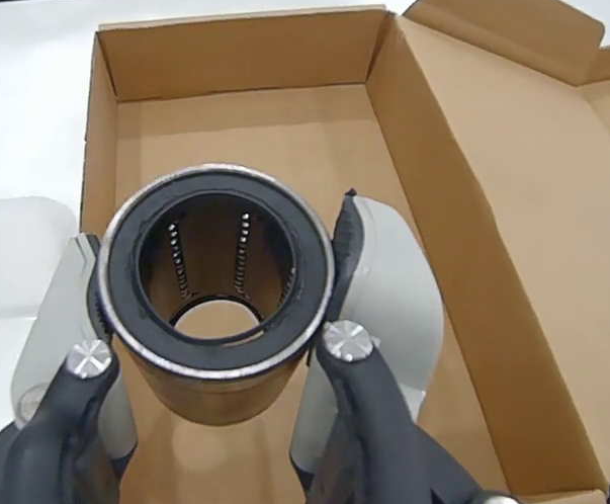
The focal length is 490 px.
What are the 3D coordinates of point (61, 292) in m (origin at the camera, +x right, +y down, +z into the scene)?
(-0.053, 0.009, 0.099)

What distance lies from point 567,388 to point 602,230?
0.137 metres

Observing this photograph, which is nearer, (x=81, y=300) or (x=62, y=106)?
(x=81, y=300)

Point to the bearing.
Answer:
(211, 391)

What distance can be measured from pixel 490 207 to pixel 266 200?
18.9 cm

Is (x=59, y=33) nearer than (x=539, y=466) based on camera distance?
No

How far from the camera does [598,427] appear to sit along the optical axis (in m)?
0.218

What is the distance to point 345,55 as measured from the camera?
0.377m

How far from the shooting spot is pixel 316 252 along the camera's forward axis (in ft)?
0.357

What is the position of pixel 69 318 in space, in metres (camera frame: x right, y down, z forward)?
(-0.049, 0.014, 0.095)

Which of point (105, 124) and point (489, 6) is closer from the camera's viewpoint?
point (105, 124)

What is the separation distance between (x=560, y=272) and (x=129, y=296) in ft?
0.778

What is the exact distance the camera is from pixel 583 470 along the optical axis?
21.4cm

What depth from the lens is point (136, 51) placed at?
33.3cm

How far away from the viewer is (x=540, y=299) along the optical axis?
247mm

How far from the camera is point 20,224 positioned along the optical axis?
20.9 centimetres

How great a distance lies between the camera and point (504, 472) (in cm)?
26.6

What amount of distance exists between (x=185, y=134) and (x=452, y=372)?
0.247 m
